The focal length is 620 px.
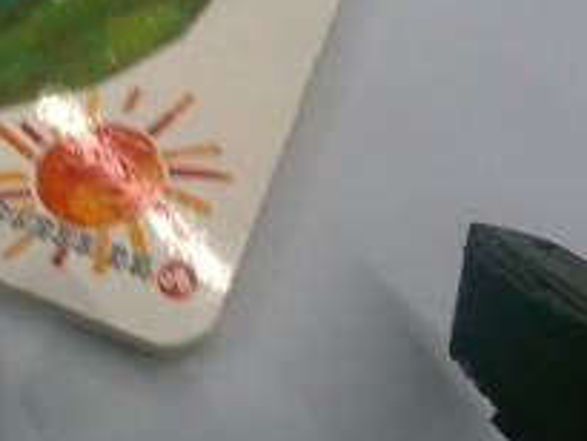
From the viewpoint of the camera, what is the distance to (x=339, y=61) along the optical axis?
14.4 centimetres

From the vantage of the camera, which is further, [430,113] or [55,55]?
[430,113]

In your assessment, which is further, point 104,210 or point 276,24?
point 276,24

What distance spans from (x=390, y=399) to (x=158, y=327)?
0.136 ft

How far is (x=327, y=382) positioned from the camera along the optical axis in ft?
0.36

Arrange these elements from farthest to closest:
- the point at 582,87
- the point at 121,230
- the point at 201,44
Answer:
1. the point at 582,87
2. the point at 201,44
3. the point at 121,230

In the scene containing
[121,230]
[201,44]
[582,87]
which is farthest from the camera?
[582,87]

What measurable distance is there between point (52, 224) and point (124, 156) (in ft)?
0.06

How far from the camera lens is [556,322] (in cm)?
7.6

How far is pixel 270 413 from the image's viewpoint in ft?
0.35

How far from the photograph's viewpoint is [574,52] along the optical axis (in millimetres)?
154

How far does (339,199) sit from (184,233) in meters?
0.03

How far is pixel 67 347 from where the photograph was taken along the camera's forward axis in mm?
106

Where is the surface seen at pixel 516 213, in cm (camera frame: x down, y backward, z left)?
(-0.1, -13.2, -4.2)

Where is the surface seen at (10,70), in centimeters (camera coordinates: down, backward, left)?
(-3.1, -11.7, 5.7)

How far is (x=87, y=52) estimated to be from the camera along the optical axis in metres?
0.12

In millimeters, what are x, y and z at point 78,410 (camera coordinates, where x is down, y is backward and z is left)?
(33, -102, 37)

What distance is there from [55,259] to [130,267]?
1.3cm

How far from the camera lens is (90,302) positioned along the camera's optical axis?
3.96 inches

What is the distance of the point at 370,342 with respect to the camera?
11.5 cm

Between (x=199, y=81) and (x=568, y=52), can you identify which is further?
(x=568, y=52)

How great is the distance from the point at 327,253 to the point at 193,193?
0.03 m
